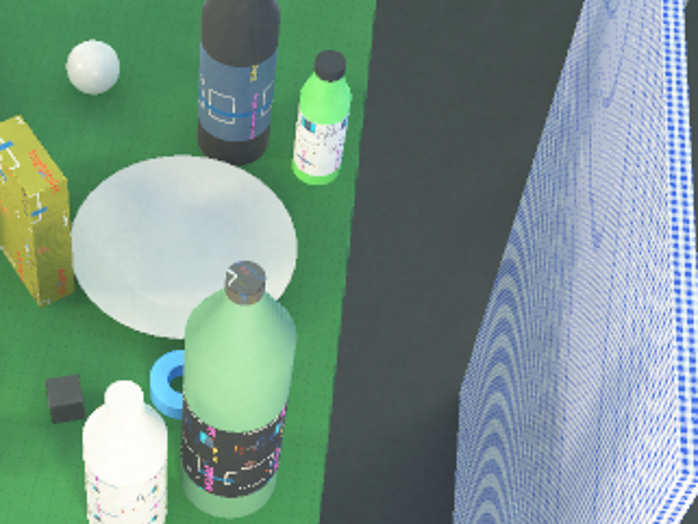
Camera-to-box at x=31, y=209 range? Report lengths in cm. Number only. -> 135
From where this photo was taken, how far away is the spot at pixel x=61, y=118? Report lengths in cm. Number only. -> 162
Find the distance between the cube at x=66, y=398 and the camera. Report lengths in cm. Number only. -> 139
